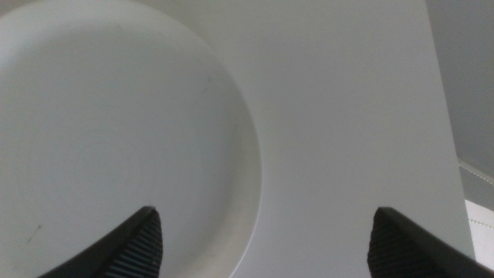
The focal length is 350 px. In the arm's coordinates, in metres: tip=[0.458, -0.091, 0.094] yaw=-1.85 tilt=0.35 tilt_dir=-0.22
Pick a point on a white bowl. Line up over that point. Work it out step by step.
White bowl: at (147, 131)
Spot straight below the gripper: (260, 195)
Gap right in the image ≈ -0.067 m
Gap up in the image ≈ 0.038 m
Image right, in the arm's axes = (cos(yaw), sin(yaw)) = (cos(-1.85), sin(-1.85)) = (-0.276, -0.961)
Image up, in the arm's axes = (-sin(yaw), cos(yaw)) = (0.961, -0.276)
Move = gap right × image right + gap up × image up = -0.067 × (-0.276, -0.961) + 0.038 × (0.961, -0.276) = (0.055, 0.054) m
Target = tip + move = (0.458, -0.091) + (0.055, 0.054) = (0.513, -0.037) m
Distance to move = √(0.055² + 0.054²) = 0.077 m
Lined up before the move (within 0.02 m)? 0.077 ≥ 0.02, so no
